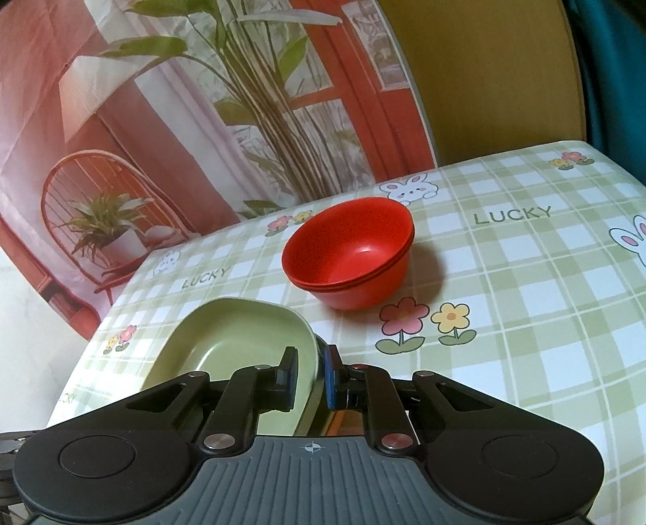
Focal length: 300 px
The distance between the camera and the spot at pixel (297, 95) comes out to 0.394 metres.
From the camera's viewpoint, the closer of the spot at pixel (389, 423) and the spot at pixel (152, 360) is the spot at pixel (389, 423).
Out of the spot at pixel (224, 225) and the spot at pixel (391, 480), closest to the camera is the spot at pixel (391, 480).
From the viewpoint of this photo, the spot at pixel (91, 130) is 0.419 metres away.
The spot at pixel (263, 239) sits 0.444 metres from the camera.
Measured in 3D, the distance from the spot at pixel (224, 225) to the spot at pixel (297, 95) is 0.318 metres.
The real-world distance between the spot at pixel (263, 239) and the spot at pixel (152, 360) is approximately 0.234 metres.
